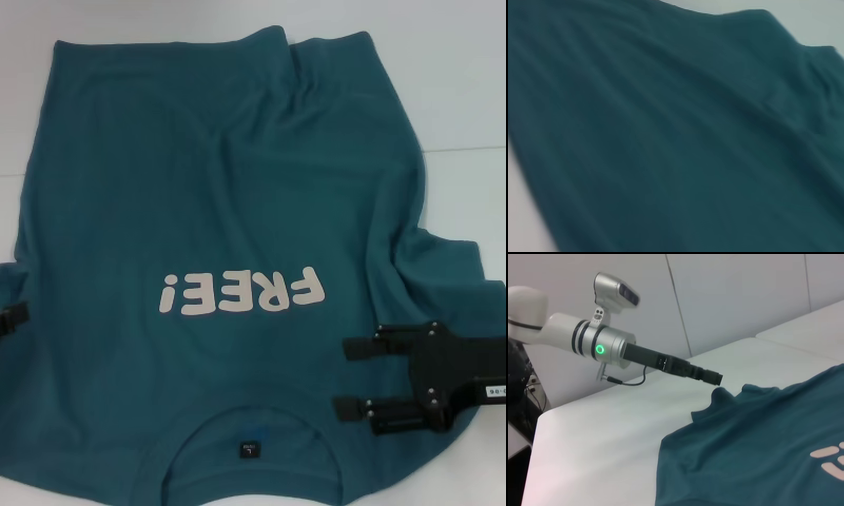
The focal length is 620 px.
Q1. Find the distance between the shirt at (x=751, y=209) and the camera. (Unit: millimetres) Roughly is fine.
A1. about 402 mm

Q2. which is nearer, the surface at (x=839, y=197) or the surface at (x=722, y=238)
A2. the surface at (x=722, y=238)

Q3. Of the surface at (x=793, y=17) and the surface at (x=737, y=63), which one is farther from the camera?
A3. the surface at (x=793, y=17)

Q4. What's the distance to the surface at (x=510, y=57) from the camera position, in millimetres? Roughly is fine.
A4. about 442 mm

